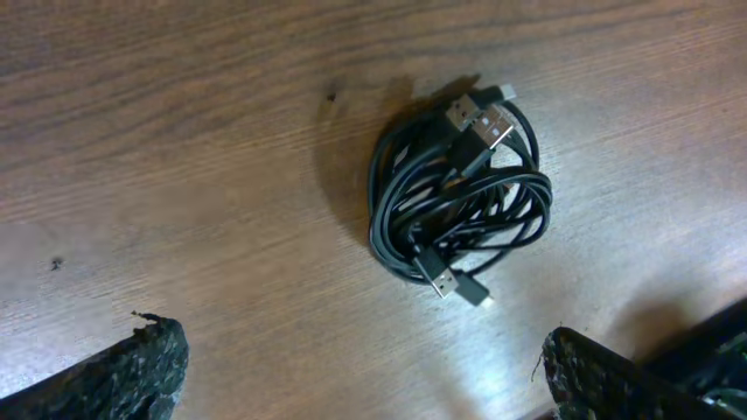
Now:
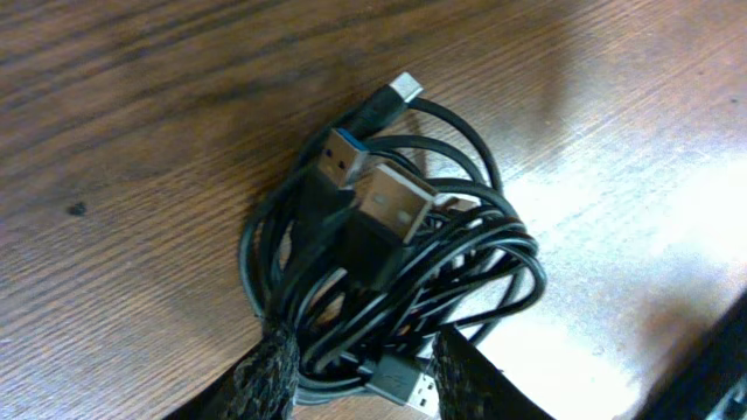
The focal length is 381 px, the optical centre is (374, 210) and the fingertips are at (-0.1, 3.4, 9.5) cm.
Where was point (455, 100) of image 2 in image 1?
[543, 87]
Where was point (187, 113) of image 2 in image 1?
[397, 58]
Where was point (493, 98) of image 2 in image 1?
[567, 91]
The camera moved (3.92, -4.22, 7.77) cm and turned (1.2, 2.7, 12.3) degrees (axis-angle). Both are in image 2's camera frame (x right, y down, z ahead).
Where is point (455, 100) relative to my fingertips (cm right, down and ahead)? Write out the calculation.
Same point in image 1: (543, 87)
Lens distortion: small
Corrected for the turn = (543, 87) rotated by (-1.2, -2.7, -12.3) degrees = (493, 67)
Parallax in x = 493 - 455 = 38 px
Pixels from centre = 493 - 374 = 119 px
Depth = (focal length * move right - pixels from centre * move ahead) / parallax = (381 * 3.92 - 119 * 7.77) / 38 = (1493.52 - 924.63) / 38 = 568.89 / 38 = 15.0 cm
Right of the camera = (x - centre x) * depth / focal length = (455 - 374) * 15.0 / 381 = 3.2 cm
Down from the camera = (y - centre y) * depth / focal length = (100 - 210) * 15.0 / 381 = -4.3 cm
From the fingertips = (right, down, depth) - fingertips = (3.2, -4.3, 15.0) - (-0.1, 3.4, 9.5) = (3.3, -7.7, 5.5) cm
Between the fingers? no
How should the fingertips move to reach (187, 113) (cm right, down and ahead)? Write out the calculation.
Same point in image 1: (397, 58)
Lens distortion: small
Corrected for the turn = (397, 58) rotated by (-1.2, -2.7, -12.3) degrees = (347, 68)
Parallax in x = 347 - 187 = 160 px
Pixels from centre = 347 - 374 = -27 px
Depth = (focal length * move right - pixels from centre * move ahead) / parallax = (381 * 3.92 - (-27) * 7.77) / 160 = (1493.52 - (-209.79)) / 160 = 1703.31 / 160 = 10.6 cm
Right of the camera = (x - centre x) * depth / focal length = (187 - 374) * 10.6 / 381 = -5.2 cm
Down from the camera = (y - centre y) * depth / focal length = (113 - 210) * 10.6 / 381 = -2.7 cm
From the fingertips = (right, down, depth) - fingertips = (-5.2, -2.7, 10.6) - (-0.1, 3.4, 9.5) = (-5.1, -6.1, 1.1) cm
Between the fingers? no
